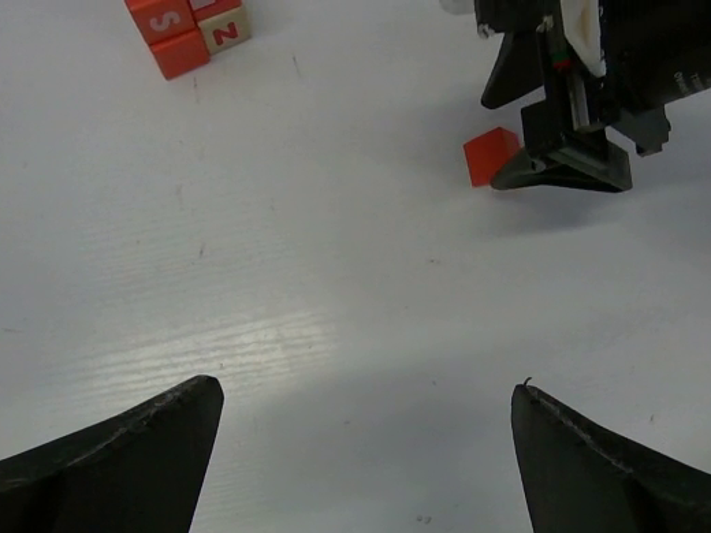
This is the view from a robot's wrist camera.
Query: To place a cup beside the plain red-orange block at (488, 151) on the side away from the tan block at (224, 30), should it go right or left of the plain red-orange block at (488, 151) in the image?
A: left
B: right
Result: B
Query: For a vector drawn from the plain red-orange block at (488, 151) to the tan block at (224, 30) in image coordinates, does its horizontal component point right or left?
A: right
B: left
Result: B
